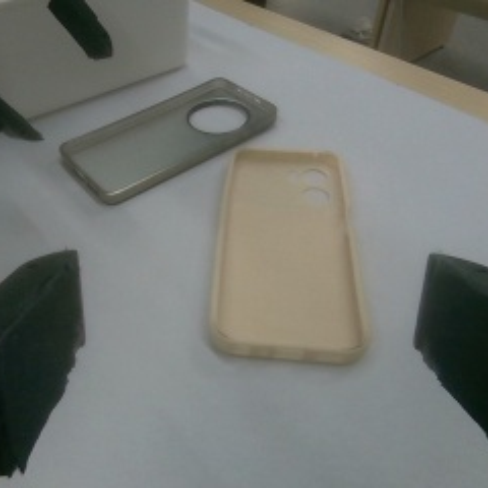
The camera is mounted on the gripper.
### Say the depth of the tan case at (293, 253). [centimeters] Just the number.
26.8

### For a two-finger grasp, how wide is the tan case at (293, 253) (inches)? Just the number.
3.3

